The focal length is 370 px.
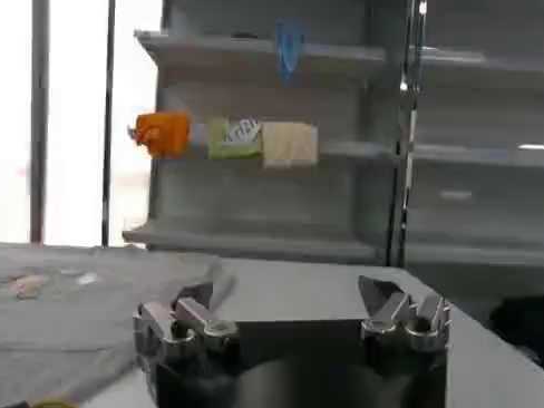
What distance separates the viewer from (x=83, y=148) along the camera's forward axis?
1.904m

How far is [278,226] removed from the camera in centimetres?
156.2

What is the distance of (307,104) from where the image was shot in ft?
5.440

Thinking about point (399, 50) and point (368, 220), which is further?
point (368, 220)

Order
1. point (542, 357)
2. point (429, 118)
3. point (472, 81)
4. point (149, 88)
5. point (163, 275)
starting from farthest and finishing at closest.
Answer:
point (149, 88)
point (429, 118)
point (472, 81)
point (542, 357)
point (163, 275)

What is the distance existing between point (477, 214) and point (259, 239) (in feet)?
3.473

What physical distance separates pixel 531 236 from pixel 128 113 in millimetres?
2030

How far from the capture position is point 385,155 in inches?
50.63

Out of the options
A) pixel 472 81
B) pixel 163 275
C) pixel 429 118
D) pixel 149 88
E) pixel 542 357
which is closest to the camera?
pixel 163 275

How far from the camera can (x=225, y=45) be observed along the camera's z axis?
4.258ft

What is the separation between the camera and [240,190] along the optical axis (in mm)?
1666

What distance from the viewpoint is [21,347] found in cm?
34.8

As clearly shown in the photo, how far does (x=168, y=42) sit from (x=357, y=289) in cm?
112.0

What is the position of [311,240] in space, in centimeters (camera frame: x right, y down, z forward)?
(14.7, 13.4, 137.0)

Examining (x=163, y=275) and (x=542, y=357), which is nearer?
(x=163, y=275)

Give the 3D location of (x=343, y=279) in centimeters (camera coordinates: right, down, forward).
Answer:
(13.0, 13.6, 66.4)

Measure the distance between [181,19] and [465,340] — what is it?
171.1 cm

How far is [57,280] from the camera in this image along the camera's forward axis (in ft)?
1.823

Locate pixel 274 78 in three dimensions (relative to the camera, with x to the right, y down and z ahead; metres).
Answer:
(0.013, -0.545, 1.617)

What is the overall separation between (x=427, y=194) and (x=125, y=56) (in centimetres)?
159.6

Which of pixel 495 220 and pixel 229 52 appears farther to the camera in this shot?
pixel 495 220

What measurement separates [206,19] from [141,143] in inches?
28.91

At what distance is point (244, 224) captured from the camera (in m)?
1.572
